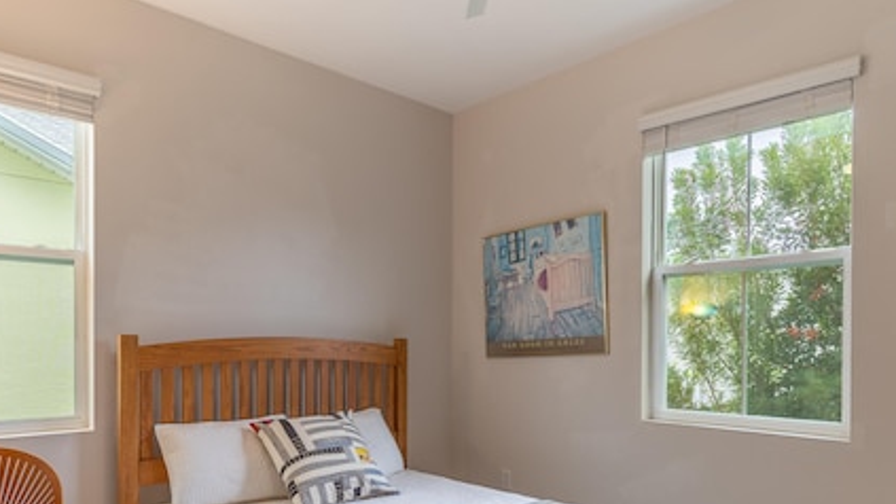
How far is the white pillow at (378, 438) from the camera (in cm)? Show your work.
Opposite edges: (361, 409), (397, 474)
Actual size ~ 37.9 cm
Size in pixels = sqrt((397 - 361)**2 + (474 - 409)**2) = 74 px
Focal length ~ 620 px
Depth = focal length * actual size / size in pixels = 620 * 37.9 / 74 = 317.5 cm
